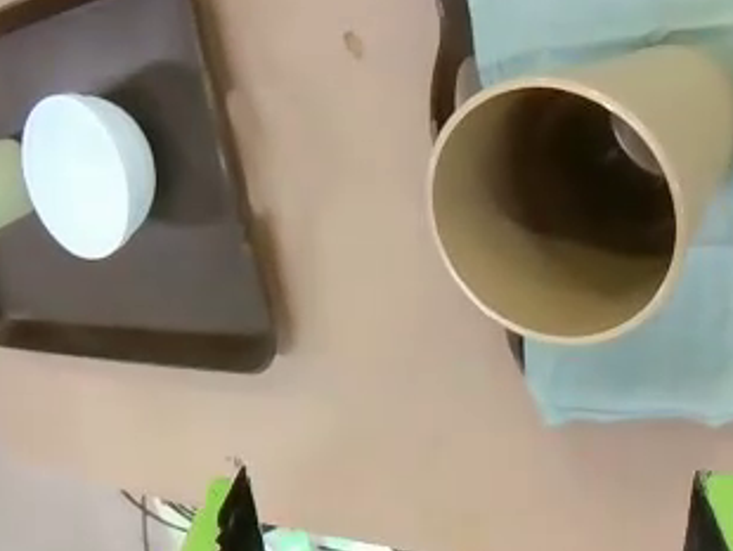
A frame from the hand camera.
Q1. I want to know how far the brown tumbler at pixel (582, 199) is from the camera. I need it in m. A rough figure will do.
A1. 0.35m from the camera.

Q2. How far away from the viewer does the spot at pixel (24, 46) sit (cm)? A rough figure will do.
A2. Around 62cm.

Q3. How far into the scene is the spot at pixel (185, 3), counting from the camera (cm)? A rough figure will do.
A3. Somewhere near 49cm.

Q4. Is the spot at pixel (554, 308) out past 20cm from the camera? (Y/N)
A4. Y.

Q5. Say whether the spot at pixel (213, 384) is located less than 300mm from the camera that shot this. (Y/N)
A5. N.

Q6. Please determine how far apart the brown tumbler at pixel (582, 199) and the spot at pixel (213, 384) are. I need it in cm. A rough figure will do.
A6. 38cm

